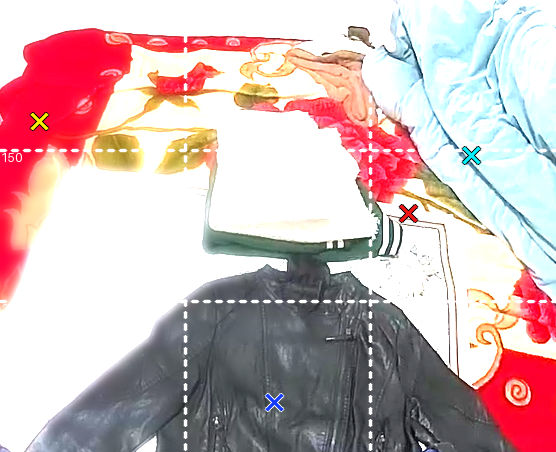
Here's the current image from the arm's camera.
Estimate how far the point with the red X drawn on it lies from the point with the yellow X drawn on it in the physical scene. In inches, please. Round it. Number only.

36

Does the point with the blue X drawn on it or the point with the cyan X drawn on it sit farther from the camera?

point with the cyan X drawn on it

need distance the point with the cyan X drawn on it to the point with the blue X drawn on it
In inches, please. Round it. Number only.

28

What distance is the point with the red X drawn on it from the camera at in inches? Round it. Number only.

41

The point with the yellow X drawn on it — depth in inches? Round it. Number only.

43

